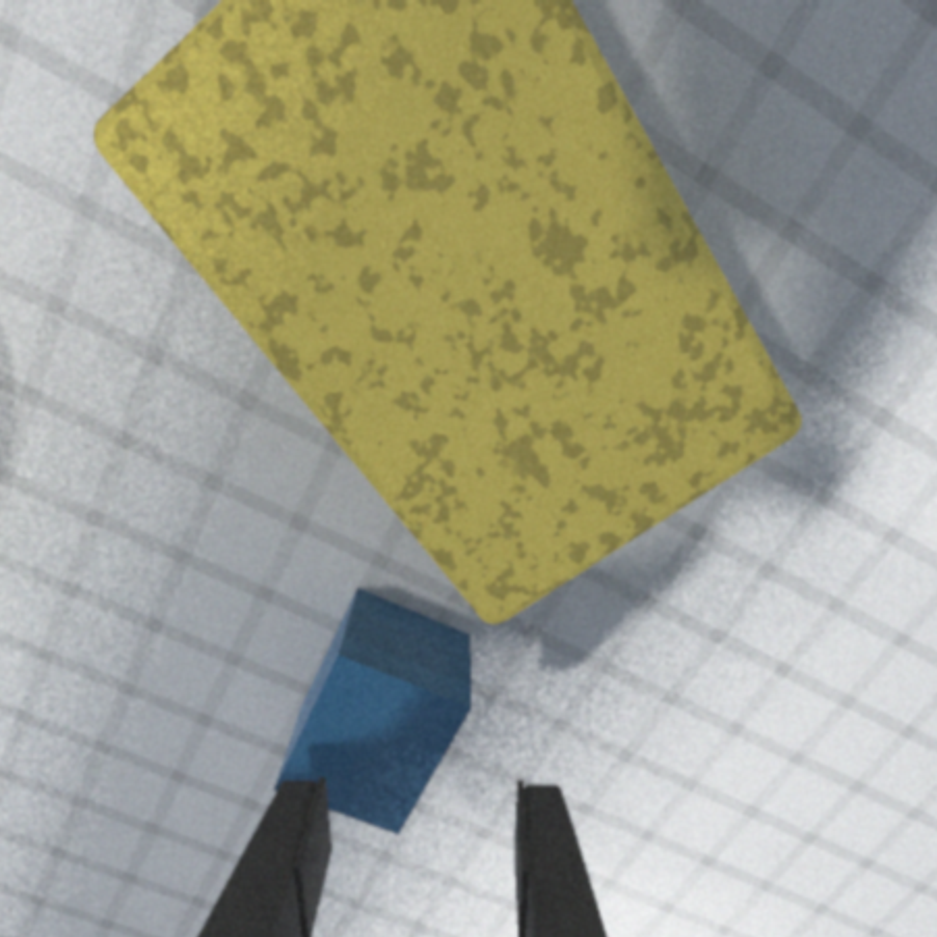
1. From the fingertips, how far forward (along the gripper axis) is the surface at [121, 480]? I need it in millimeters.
37 mm forward.
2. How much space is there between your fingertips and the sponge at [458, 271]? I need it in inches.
roughly 4 in
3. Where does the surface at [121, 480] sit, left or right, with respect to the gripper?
Left for the surface at [121, 480].
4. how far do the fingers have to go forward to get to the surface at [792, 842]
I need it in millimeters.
39 mm along the approach axis.
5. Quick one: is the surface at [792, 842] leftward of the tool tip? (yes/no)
No.
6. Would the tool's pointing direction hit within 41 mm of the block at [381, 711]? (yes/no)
Yes.
